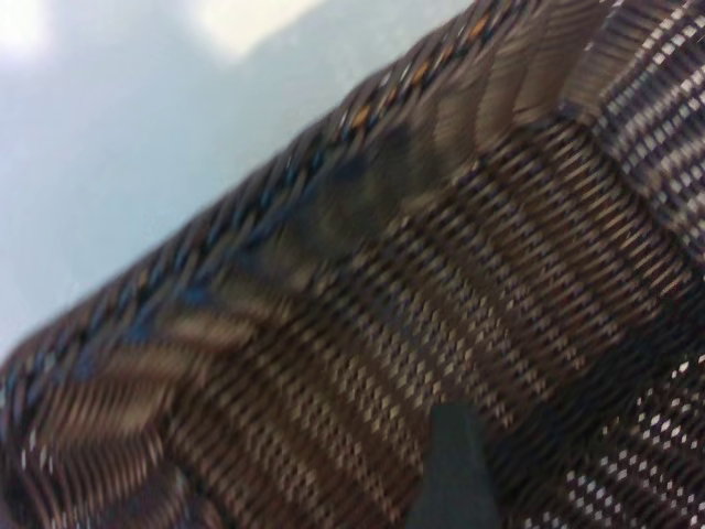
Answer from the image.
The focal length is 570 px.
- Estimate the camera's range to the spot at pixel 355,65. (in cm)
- It's roughly 28.3 centimeters from the lens.
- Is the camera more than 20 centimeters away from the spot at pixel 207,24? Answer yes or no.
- Yes
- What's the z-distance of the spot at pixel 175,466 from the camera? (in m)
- Roughly 0.266 meters from the viewpoint.
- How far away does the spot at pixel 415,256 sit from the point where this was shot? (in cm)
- That's 27.4 centimeters.
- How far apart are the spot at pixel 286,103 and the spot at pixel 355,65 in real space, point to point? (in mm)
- Best guess: 39 millimeters.
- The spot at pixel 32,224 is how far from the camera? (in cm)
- The camera is 27.0 centimeters from the spot at pixel 32,224.
